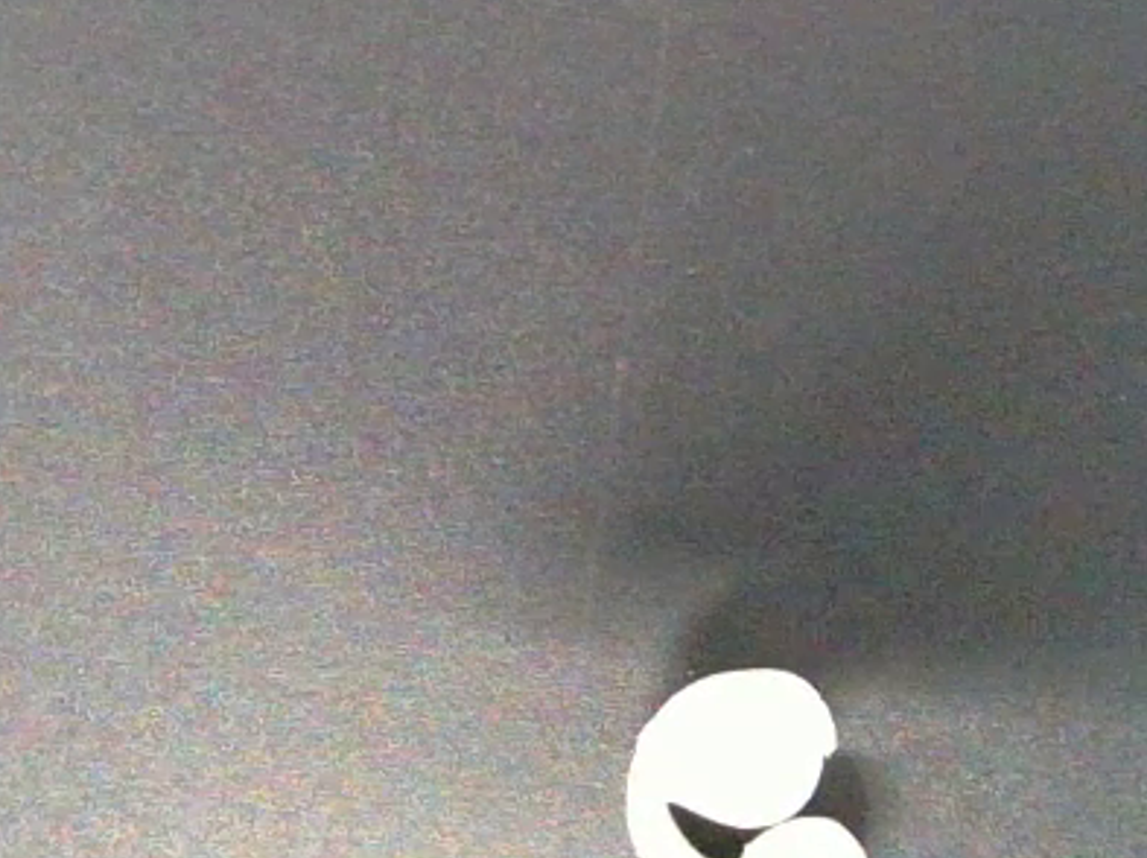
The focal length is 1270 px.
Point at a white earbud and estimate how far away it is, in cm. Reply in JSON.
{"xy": [734, 745], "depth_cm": 13.2}
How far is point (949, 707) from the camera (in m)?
0.132
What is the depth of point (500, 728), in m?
0.141
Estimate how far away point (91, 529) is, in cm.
15.2
